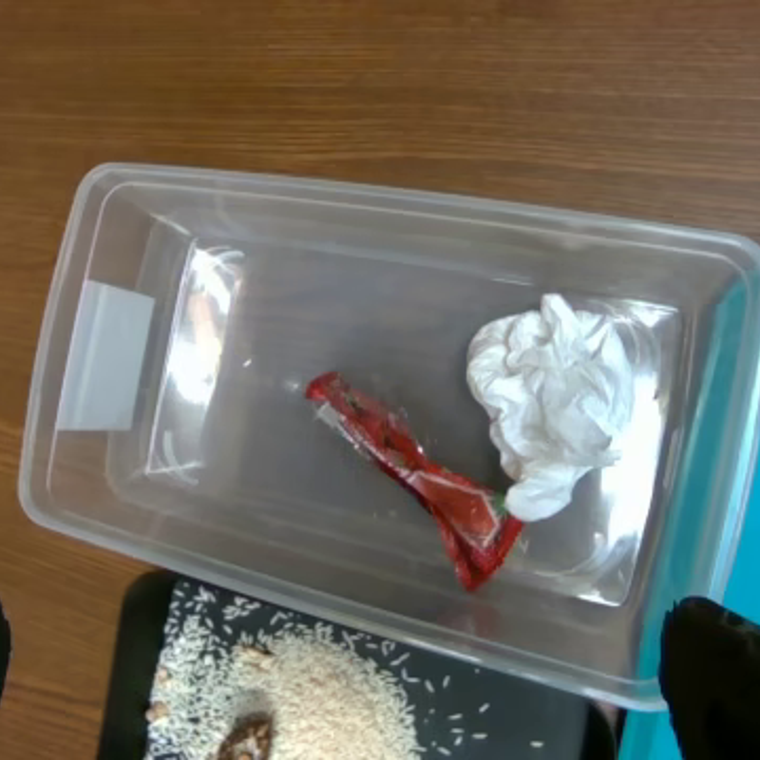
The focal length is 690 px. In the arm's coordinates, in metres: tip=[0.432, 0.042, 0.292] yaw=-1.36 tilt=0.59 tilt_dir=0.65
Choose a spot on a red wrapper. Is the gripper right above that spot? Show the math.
Red wrapper: at (478, 528)
Going straight down, the gripper lands at: (478, 486)
Offset right in the picture ≈ -0.001 m
Offset up in the picture ≈ -0.022 m
Picture right, in the arm's axes = (cos(yaw), sin(yaw)) = (cos(-1.36), sin(-1.36)) = (0.209, -0.978)
Picture up, in the arm's axes = (-sin(yaw), cos(yaw)) = (0.978, 0.209)
Move = offset right · picture right + offset up · picture up = -0.001 · (0.209, -0.978) + (-0.022) · (0.978, 0.209) = (-0.022, -0.004) m
Target = tip + move = (0.432, 0.042) + (-0.022, -0.004) = (0.410, 0.038) m
Distance to move = √((-0.022)² + (-0.004)²) = 0.022 m
Lined up (within 0.02 m)? 0.022 ≥ 0.02, so no
